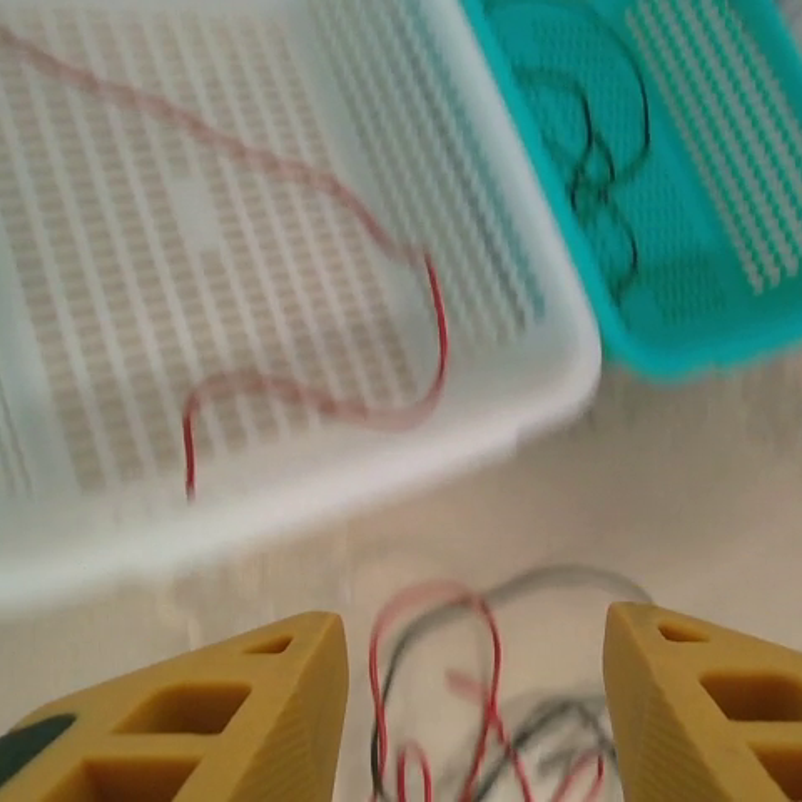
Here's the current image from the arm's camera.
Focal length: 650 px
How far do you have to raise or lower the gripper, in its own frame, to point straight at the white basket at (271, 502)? 54 mm down
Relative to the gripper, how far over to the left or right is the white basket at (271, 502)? 65 mm left
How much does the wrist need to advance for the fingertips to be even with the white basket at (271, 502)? 108 mm
